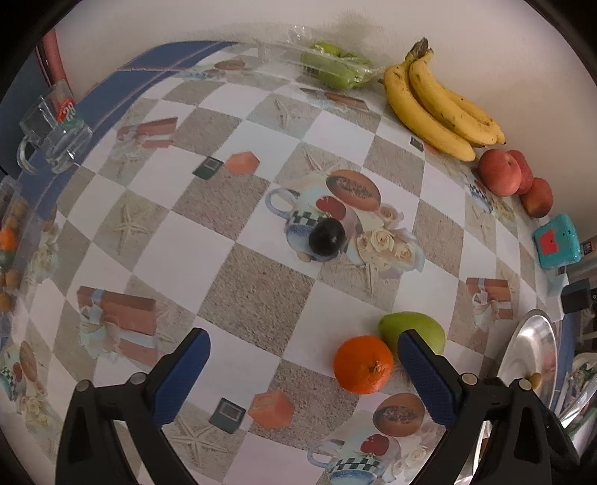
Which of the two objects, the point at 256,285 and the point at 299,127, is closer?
the point at 256,285

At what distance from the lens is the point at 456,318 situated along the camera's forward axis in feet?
0.580

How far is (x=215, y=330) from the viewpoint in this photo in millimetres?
146

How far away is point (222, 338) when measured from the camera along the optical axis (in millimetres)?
145

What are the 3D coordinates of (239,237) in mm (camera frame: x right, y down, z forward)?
(-48, -19, 169)

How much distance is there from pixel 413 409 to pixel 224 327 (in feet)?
0.546

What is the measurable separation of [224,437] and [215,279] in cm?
11.8

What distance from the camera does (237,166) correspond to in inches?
7.37

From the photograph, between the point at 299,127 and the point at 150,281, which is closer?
the point at 150,281

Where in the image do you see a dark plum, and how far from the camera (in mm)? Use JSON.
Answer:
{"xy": [327, 238], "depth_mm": 156}

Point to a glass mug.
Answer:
(56, 131)

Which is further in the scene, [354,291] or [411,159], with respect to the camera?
[411,159]

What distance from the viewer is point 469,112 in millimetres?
209

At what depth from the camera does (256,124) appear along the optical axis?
0.203m

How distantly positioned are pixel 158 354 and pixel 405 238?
22.4 cm

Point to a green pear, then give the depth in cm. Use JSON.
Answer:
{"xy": [418, 320], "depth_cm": 13.7}

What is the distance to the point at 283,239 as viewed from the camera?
17.4 centimetres

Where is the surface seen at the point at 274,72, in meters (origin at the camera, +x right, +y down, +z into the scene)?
(-0.041, -0.279, 0.250)

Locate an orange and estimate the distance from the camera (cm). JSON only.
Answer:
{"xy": [364, 364], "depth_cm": 12.4}

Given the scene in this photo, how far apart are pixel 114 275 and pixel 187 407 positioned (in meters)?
0.119

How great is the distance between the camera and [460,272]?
0.192 m
